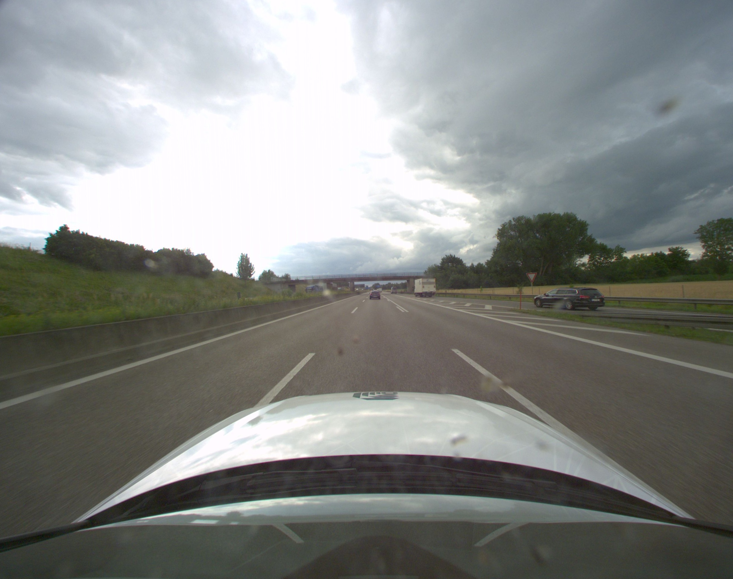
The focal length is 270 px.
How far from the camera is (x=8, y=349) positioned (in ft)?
14.5

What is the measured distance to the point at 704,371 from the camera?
4.73 meters

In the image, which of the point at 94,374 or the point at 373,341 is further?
the point at 373,341

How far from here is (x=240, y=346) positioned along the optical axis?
7911mm

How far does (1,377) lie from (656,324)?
16837 millimetres

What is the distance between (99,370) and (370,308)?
17561 mm

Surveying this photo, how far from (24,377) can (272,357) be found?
12.8ft

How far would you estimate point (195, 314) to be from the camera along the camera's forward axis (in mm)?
9136

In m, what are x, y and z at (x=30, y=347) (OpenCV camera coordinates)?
(-5.86, 1.02, 4.72)

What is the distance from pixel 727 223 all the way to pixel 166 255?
144m

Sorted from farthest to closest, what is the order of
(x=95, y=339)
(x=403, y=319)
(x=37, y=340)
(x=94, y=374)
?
1. (x=403, y=319)
2. (x=95, y=339)
3. (x=94, y=374)
4. (x=37, y=340)

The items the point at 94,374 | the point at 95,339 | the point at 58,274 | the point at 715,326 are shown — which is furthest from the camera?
the point at 58,274

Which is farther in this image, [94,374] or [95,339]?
[95,339]

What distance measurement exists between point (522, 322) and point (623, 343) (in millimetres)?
4582

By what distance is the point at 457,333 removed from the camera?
9.30 meters

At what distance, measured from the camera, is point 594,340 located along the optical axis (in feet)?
25.0

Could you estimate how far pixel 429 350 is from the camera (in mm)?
6745

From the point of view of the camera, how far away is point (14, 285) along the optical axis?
27121 millimetres

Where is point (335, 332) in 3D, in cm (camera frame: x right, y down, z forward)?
(-135, 162, 1021)

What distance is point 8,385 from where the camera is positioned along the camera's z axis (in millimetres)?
4320

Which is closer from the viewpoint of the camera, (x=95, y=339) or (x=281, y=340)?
(x=95, y=339)

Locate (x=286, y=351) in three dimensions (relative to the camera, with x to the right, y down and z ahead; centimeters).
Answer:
(-217, 160, 700)

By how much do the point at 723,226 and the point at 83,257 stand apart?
5738 inches
